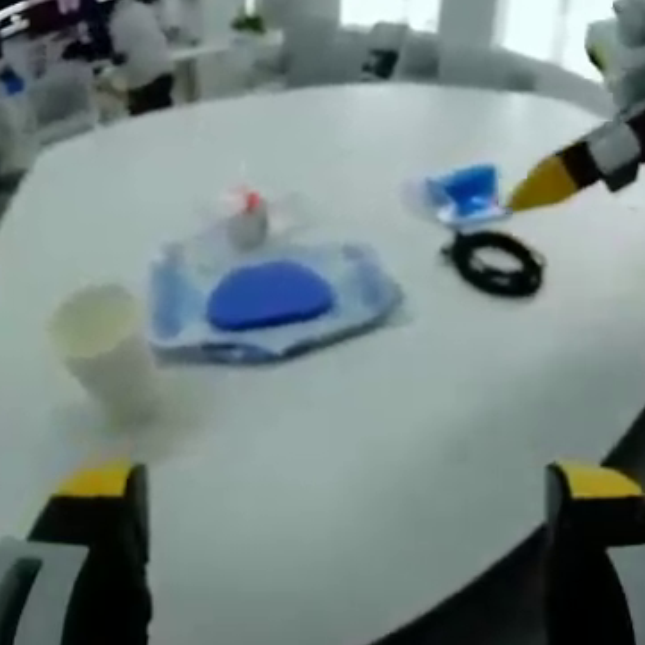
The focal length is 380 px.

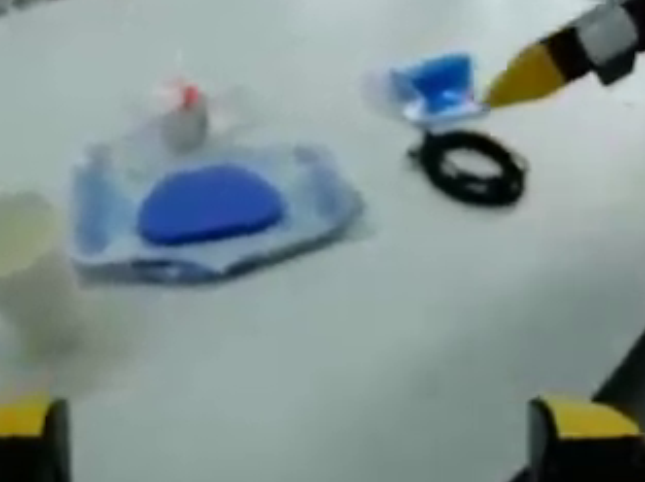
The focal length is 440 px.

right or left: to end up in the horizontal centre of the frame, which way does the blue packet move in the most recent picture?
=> left
